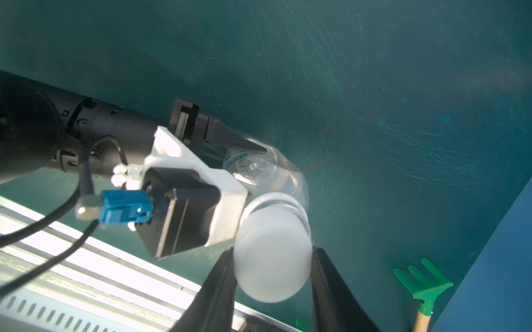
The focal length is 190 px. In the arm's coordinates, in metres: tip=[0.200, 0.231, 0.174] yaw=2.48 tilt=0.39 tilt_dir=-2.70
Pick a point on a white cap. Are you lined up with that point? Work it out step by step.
White cap: at (274, 269)
Spot straight below the gripper: (267, 262)
Offset right in the picture ~ 0.002 m
Offset up in the picture ~ 0.003 m
Picture right, in the arm's axes = (cos(yaw), sin(yaw)) = (cos(2.48), sin(2.48)) = (-0.789, 0.614)
Picture up, in the arm's axes = (-sin(yaw), cos(yaw)) = (-0.614, -0.789)
Move = offset right * picture right + offset up * picture up = 0.002 * (-0.789, 0.614) + 0.003 * (-0.614, -0.789) = (-0.003, -0.001) m
Target = tip + move = (0.200, 0.231) + (-0.003, -0.001) = (0.197, 0.230) m
Distance to move = sqrt((-0.003)**2 + (-0.001)**2) = 0.003 m
Lined up (within 0.02 m)? 0.003 < 0.02, so yes
